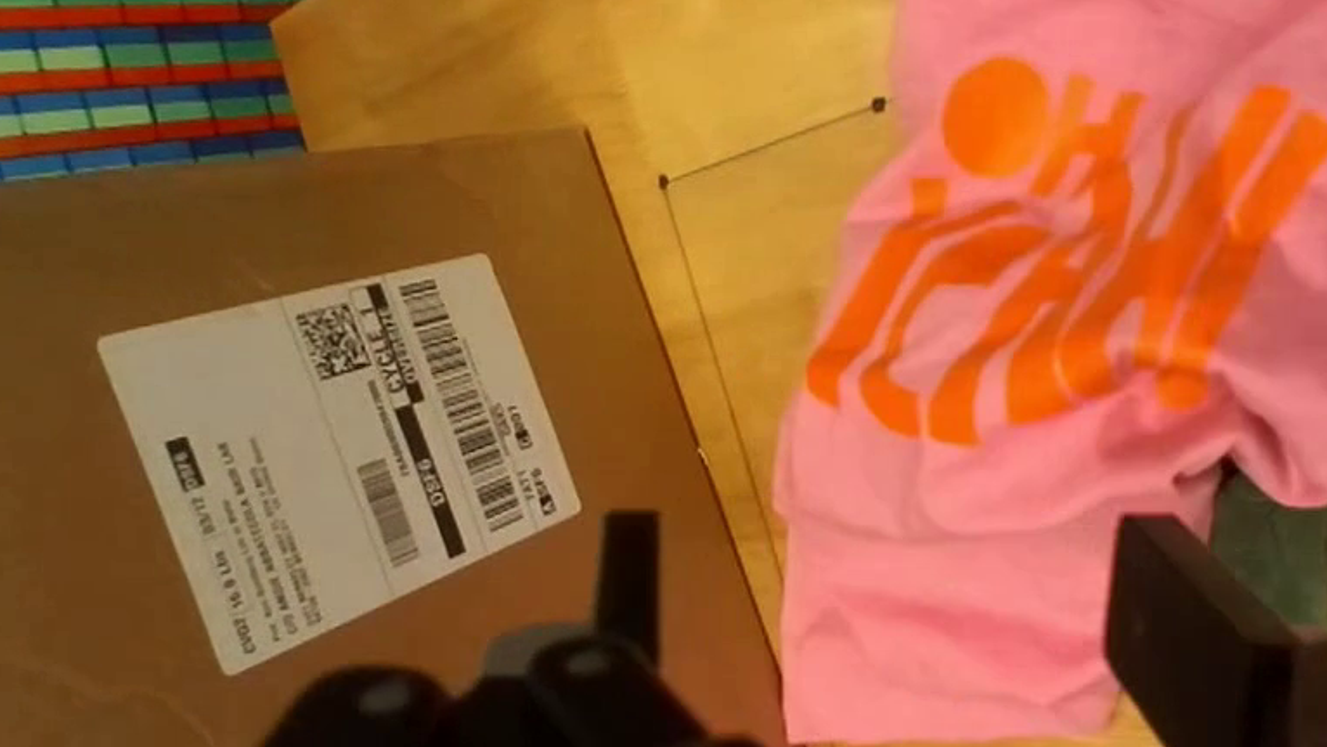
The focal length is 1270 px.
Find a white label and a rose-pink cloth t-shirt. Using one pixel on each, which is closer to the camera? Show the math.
White label: at (333, 406), depth ≈ 40.2 cm
Rose-pink cloth t-shirt: at (1312, 212), depth ≈ 30.9 cm
Depths: 30.9 < 40.2
Answer: rose-pink cloth t-shirt
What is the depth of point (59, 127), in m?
0.839
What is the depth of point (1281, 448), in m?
0.306
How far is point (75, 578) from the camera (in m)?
0.331
